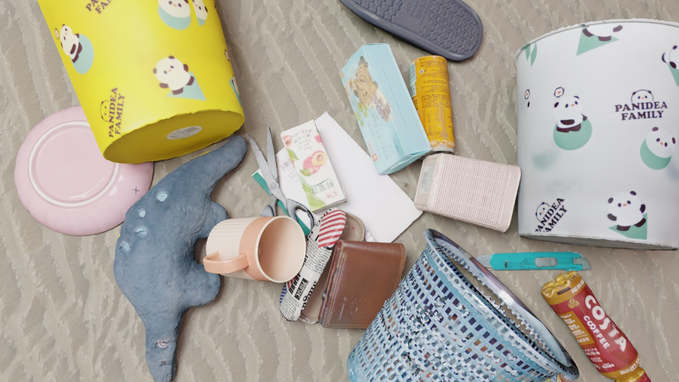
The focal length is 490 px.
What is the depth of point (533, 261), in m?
0.696
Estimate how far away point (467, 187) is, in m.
0.622
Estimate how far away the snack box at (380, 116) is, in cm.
69.7
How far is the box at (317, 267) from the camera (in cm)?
64.5
